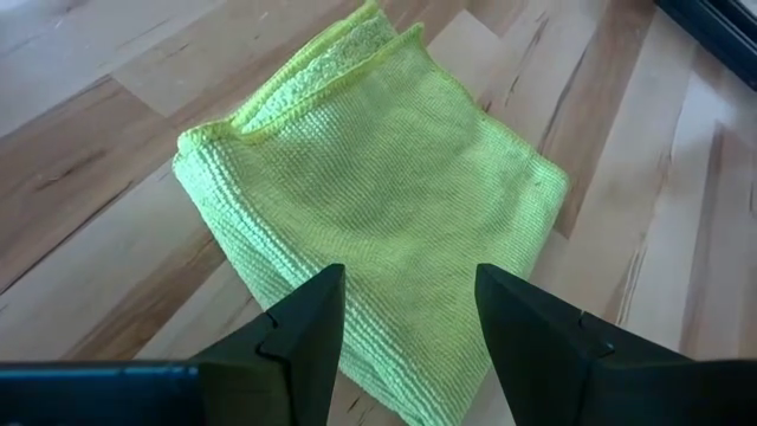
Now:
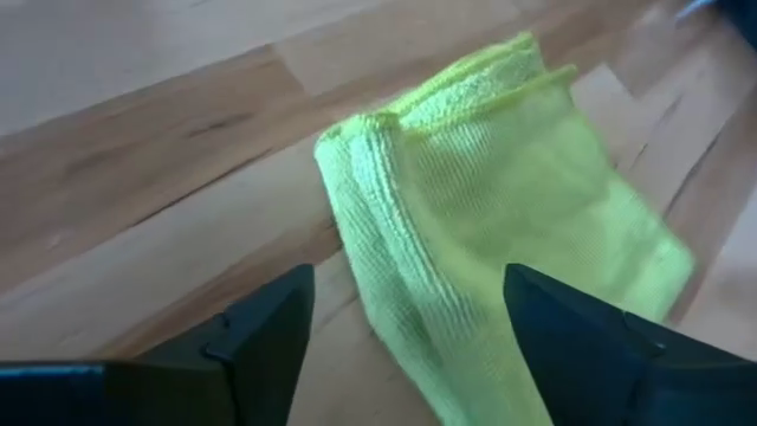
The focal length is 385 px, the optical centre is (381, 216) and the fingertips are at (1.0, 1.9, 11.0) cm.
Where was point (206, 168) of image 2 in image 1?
[68, 216]
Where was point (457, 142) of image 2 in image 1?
[306, 130]
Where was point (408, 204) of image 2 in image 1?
[257, 203]
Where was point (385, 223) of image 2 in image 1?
[240, 226]
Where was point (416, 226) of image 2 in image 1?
[270, 221]
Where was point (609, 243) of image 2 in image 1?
[485, 182]
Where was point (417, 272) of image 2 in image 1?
[281, 262]
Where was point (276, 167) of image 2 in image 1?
[141, 197]
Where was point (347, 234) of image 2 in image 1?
[224, 244]
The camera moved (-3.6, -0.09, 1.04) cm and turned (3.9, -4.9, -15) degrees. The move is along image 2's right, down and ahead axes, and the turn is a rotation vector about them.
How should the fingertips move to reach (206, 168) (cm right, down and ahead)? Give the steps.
In image 1: (68, 216)
Lens distortion: small
With the camera's turn undone = (68, 216) rotated by (-3.9, 4.9, 15) degrees = (127, 169)
Parallax in x = 127 - 206 = -79 px
Pixels from centre = 127 - 381 = -254 px
Depth = (focal length * move right - pixels from centre * move ahead) / parallax = (385 * (-3.6) - (-254) * 1.04) / (-79) = (-1386 - (-264.16)) / (-79) = -1121.84 / (-79) = 14.2 cm
Right of the camera = (x - centre x) * depth / focal length = (206 - 381) * 14.2 / 385 = -6.5 cm
Down from the camera = (y - centre y) * depth / focal length = (168 - 216) * 14.2 / 385 = -1.8 cm
Offset = (right, down, depth) - fingertips = (-6.5, -1.8, 14.2) - (1.0, 1.9, 11.0) = (-7.5, -3.7, 3.2) cm
Between the fingers? no
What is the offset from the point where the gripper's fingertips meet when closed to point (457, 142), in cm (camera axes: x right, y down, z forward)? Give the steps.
In image 1: (306, 130)
Lens distortion: small
With the camera's turn undone = (306, 130) rotated by (-3.9, 4.9, 15) degrees = (361, 146)
Parallax in x = 361 - 457 = -96 px
Pixels from centre = 361 - 381 = -20 px
Depth = (focal length * move right - pixels from centre * move ahead) / parallax = (385 * (-3.6) - (-20) * 1.04) / (-96) = (-1386 - (-20.8)) / (-96) = -1365.2 / (-96) = 14.2 cm
Right of the camera = (x - centre x) * depth / focal length = (457 - 381) * 14.2 / 385 = 2.8 cm
Down from the camera = (y - centre y) * depth / focal length = (142 - 216) * 14.2 / 385 = -2.7 cm
Offset = (right, down, depth) - fingertips = (2.8, -2.7, 14.2) - (1.0, 1.9, 11.0) = (1.8, -4.6, 3.2) cm
Between the fingers? no
